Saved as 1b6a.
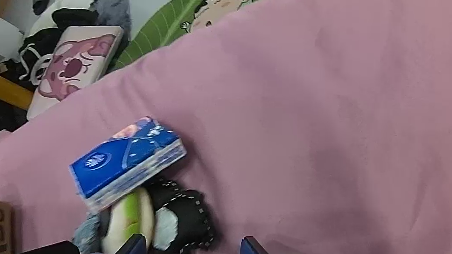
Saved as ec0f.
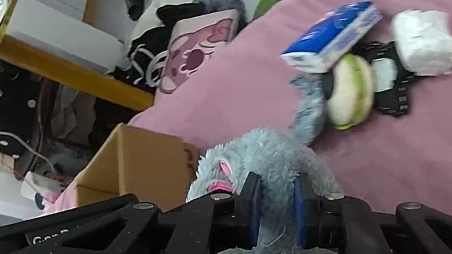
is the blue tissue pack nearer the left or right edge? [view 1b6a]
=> left
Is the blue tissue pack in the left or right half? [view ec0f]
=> right
